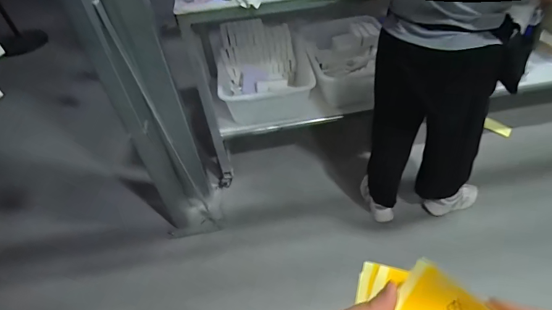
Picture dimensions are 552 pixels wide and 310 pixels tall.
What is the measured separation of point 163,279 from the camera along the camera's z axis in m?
1.40

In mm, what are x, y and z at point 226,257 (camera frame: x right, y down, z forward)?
(-211, 442, 1499)

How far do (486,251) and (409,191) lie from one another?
0.38m

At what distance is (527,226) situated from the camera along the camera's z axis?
4.561 feet

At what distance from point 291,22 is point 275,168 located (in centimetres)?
73.2

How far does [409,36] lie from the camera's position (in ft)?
3.22

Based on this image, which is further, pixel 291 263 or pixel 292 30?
pixel 292 30

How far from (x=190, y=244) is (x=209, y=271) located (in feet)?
0.45

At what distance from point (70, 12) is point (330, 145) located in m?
1.13

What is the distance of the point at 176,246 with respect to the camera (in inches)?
57.01

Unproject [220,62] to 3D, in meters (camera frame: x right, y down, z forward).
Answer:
(-0.253, -0.420, 1.576)

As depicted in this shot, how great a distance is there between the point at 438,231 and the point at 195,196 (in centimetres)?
106.1

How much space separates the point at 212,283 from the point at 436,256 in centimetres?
95.9

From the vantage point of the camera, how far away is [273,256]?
1556 millimetres

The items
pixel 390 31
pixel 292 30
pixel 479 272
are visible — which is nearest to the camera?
pixel 390 31

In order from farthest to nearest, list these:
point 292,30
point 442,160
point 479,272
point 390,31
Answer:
point 292,30 > point 479,272 > point 442,160 > point 390,31

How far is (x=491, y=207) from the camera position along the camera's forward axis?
1514 millimetres

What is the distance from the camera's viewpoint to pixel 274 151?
5.443 ft

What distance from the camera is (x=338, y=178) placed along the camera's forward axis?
65.24 inches

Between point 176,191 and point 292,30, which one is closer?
point 176,191

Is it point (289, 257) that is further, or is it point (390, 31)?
point (289, 257)

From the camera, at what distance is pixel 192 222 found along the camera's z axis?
1.55 m

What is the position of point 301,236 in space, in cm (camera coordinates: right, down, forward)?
(11.5, 37.5, 159.8)
